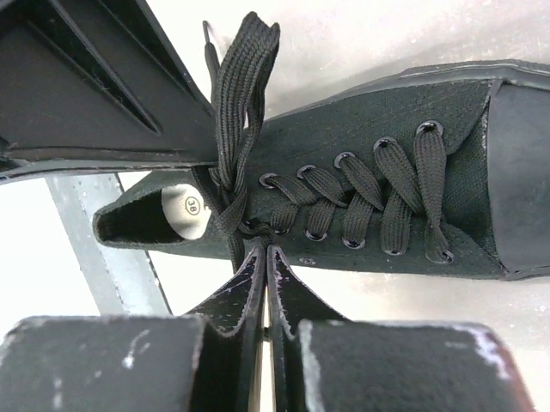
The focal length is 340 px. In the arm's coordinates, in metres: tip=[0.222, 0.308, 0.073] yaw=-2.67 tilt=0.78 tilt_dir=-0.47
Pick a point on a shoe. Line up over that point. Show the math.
Shoe: at (415, 172)
Spot straight below the gripper: (319, 219)
Gap right in the image ≈ 0.055 m
Gap up in the image ≈ 0.040 m
Image right, in the arm's axes = (cos(yaw), sin(yaw)) = (cos(-2.67), sin(-2.67)) = (-0.891, -0.454)
Image up, in the arm's axes = (-sin(yaw), cos(yaw)) = (0.454, -0.891)
Move = gap right × image right + gap up × image up = 0.055 × (-0.891, -0.454) + 0.040 × (0.454, -0.891) = (-0.031, -0.061) m
Goal = tip + move = (0.222, 0.308) + (-0.031, -0.061) = (0.191, 0.247) m
Distance to move = √((-0.031)² + (-0.061)²) = 0.068 m
Lined up already (within 0.02 m)? 0.068 ≥ 0.02, so no
